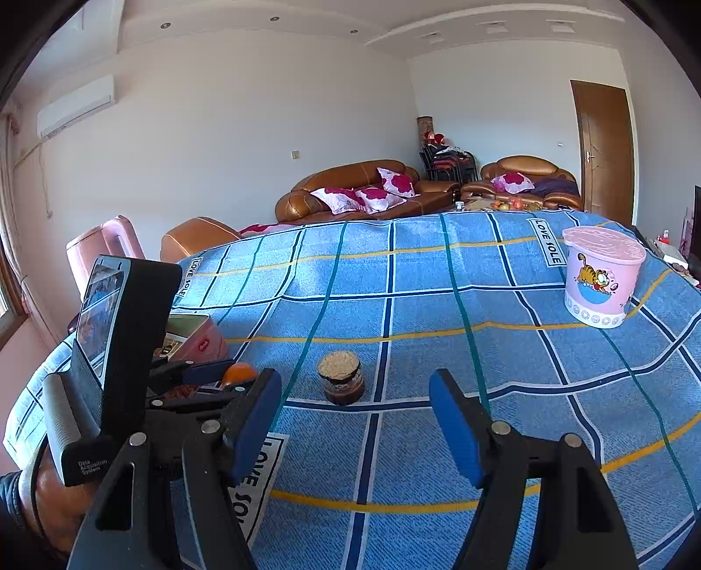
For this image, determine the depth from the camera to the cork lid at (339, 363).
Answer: about 196 mm
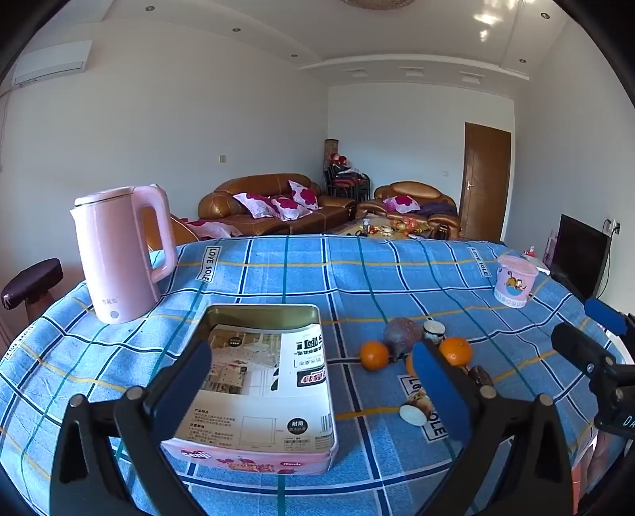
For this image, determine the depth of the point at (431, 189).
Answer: about 3418 mm
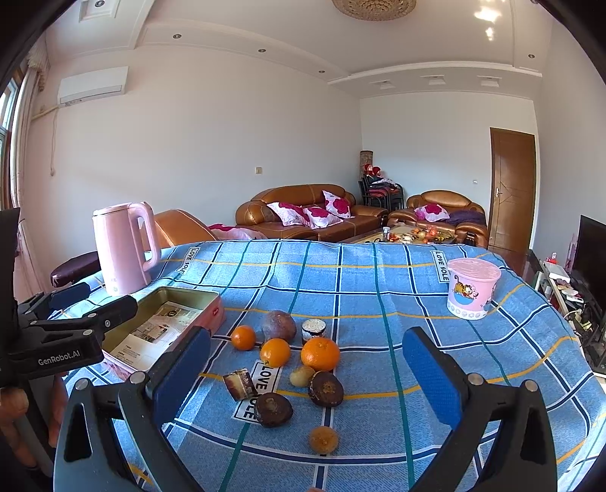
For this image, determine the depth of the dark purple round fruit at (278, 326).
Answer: about 292 mm
